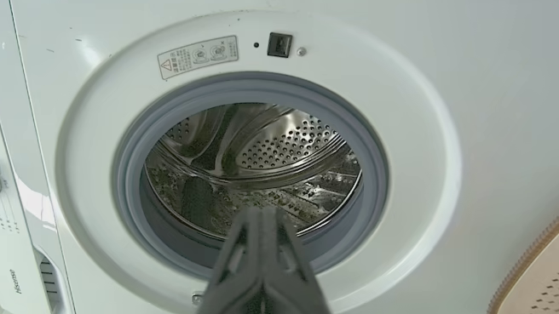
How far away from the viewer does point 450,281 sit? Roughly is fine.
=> About 61 centimetres
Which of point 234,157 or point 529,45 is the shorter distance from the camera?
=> Point 529,45
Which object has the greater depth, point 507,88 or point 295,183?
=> Point 295,183
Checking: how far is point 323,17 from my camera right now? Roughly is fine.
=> About 39 centimetres
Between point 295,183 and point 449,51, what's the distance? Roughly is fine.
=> About 58 centimetres
